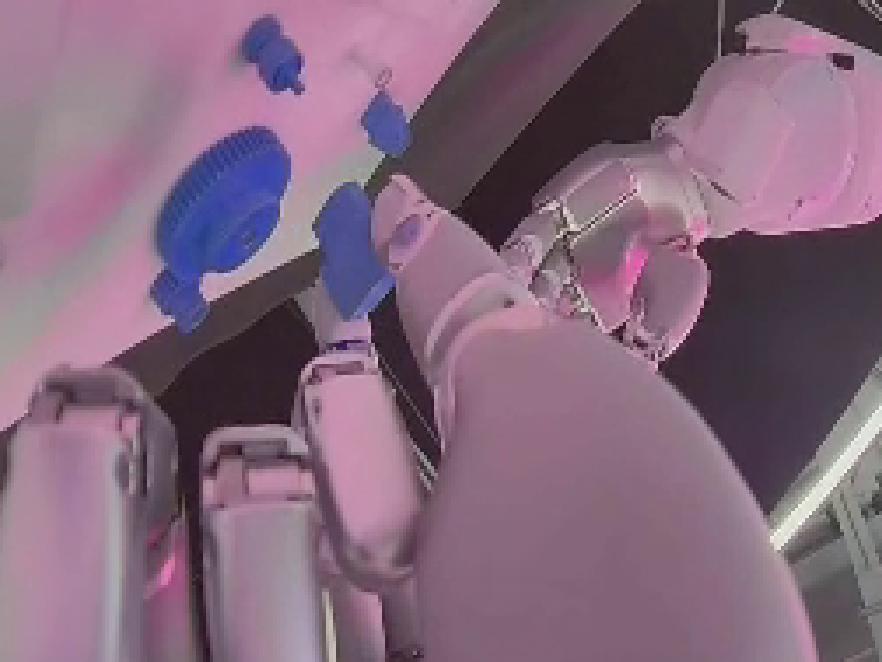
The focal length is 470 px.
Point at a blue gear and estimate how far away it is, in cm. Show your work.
Pixel: (218, 201)
Edges: (165, 266), (282, 150)
Size in the image = √((282 − 165)² + (266 − 150)²) = 165 px
True size ≈ 5.8 cm
Distance = focal length × true size ÷ size in the image = 470 × 5.8 ÷ 165 = 16.5 cm
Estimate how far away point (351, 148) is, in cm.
25.2
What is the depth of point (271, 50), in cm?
12.3
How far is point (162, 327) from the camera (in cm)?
21.4
